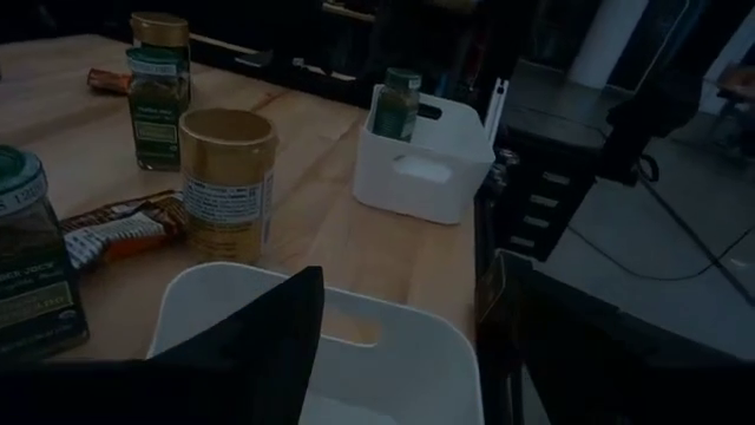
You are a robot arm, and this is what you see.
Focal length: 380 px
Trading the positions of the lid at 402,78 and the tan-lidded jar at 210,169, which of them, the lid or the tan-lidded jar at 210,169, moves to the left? the lid
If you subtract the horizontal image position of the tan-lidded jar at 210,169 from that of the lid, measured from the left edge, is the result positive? yes
